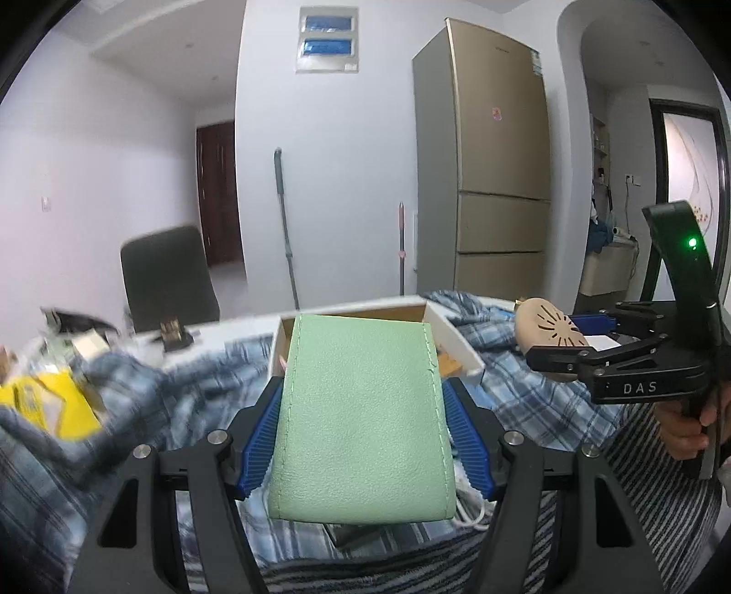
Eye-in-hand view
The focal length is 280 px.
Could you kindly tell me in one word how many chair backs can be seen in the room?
One
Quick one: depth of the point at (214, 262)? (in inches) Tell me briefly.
Approximately 147.6 inches.
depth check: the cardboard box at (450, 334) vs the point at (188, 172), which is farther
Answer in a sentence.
It would be the point at (188, 172).
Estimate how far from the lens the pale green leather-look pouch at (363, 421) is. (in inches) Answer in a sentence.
That's 4.1 inches.
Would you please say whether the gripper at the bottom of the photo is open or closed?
Partly open, around a green item
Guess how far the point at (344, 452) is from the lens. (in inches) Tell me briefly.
3.7 inches or so.
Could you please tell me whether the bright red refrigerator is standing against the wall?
The refrigerator by the wall is a beige-gold colour, not bright red.
